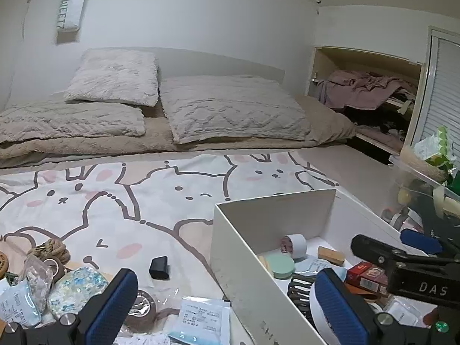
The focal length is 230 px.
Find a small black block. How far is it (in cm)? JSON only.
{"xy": [159, 268], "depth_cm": 31.3}
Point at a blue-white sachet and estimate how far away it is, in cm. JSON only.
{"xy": [202, 321], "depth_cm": 24.5}
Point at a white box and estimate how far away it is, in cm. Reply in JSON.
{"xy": [257, 272], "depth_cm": 22.2}
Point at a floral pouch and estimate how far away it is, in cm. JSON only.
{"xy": [77, 286], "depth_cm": 25.1}
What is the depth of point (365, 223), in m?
0.353
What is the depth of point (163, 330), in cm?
22.0
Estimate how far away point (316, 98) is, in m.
1.278
